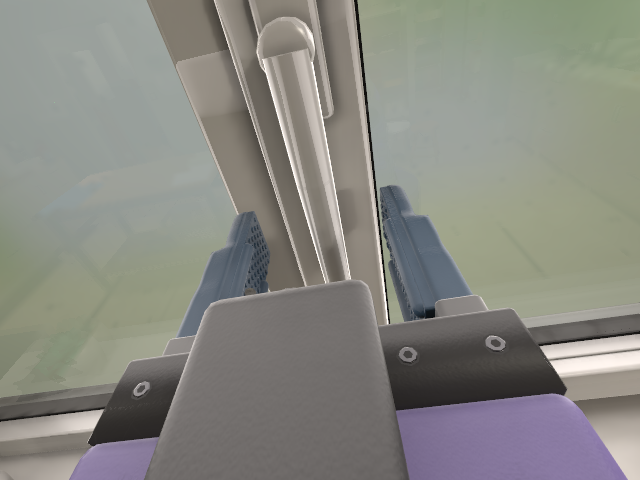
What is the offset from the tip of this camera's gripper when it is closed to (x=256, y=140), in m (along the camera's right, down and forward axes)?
(-0.040, -0.053, 0.037)

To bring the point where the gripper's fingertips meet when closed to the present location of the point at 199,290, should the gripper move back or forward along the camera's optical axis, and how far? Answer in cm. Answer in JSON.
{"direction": "back", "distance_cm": 4.7}

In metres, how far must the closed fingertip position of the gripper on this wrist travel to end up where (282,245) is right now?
0.092

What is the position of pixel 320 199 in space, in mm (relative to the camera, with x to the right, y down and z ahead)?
(0, -18, 138)

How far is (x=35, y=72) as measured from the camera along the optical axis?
0.233m

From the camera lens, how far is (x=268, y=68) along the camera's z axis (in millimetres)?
110

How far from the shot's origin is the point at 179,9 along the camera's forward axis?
15.5 centimetres

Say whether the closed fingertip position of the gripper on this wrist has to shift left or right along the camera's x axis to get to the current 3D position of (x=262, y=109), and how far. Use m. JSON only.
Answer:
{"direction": "left", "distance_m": 0.031}

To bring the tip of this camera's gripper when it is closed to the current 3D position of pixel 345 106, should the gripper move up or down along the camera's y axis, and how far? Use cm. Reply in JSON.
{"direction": "up", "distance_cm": 6.1}

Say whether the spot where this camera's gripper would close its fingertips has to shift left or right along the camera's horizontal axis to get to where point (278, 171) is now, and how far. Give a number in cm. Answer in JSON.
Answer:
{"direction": "left", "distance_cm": 2.5}

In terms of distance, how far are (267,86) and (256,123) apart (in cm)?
2.0

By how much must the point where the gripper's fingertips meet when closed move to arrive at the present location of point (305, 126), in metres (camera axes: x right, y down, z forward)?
(-0.006, -0.034, -0.039)

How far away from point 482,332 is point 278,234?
0.185 metres

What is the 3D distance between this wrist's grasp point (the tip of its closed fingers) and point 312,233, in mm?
8

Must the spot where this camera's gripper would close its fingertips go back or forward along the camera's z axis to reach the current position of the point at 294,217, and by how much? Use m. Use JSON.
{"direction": "forward", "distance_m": 0.045}

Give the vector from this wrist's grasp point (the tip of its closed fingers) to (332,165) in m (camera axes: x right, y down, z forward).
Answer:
(0.007, -0.035, 0.024)

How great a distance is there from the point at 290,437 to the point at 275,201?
0.632 feet

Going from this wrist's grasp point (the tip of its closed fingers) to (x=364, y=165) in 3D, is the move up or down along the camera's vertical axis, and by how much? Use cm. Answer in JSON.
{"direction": "up", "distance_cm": 3.5}

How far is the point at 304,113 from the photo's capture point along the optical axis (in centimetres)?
11.6

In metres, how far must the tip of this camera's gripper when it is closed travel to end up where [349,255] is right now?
0.070
